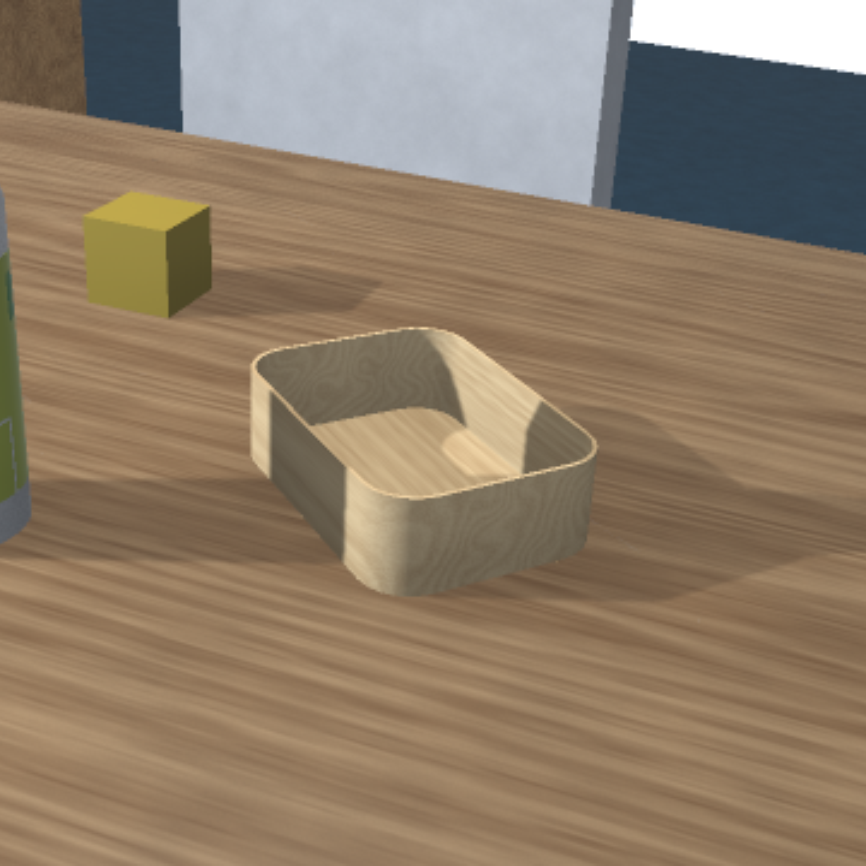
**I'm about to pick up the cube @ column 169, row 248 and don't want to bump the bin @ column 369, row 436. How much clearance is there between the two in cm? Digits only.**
12.3

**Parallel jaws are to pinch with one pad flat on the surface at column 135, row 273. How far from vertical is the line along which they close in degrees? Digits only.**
90

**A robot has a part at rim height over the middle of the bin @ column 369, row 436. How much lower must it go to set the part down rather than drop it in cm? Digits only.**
3.5

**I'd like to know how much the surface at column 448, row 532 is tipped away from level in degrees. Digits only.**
90

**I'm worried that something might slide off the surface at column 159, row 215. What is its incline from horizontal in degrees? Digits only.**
0

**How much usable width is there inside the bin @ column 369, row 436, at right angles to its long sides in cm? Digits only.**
8.4

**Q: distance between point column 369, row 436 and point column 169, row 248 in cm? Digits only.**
14.9

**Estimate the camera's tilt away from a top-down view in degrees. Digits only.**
63

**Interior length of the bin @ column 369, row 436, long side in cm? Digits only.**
11.9

